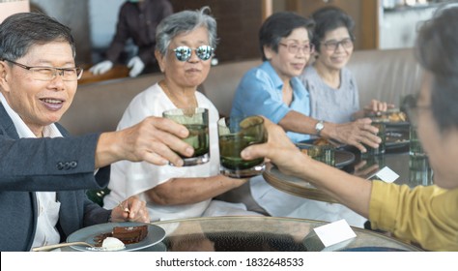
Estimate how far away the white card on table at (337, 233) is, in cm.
168.0
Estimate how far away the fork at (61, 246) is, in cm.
154.5
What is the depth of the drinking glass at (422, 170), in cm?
224.2
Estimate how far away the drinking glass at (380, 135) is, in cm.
251.2
